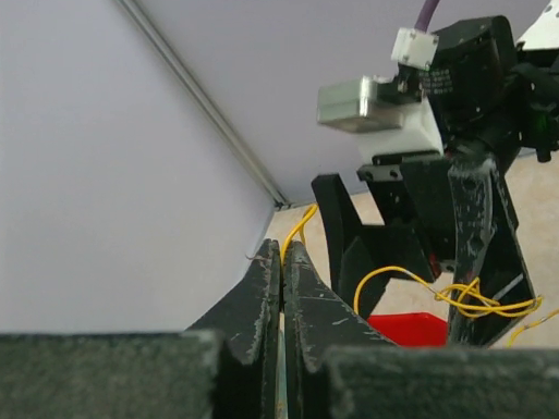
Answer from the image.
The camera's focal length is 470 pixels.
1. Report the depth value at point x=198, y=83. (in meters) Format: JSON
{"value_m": 1.047}
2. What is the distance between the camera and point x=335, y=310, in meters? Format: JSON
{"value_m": 0.092}
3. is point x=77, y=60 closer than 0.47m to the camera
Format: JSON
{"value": false}
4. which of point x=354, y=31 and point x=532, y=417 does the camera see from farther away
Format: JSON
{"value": "point x=354, y=31"}
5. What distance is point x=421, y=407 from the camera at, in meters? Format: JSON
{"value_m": 0.040}
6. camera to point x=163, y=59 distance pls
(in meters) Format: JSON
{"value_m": 1.006}
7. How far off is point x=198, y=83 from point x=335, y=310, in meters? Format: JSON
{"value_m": 1.020}
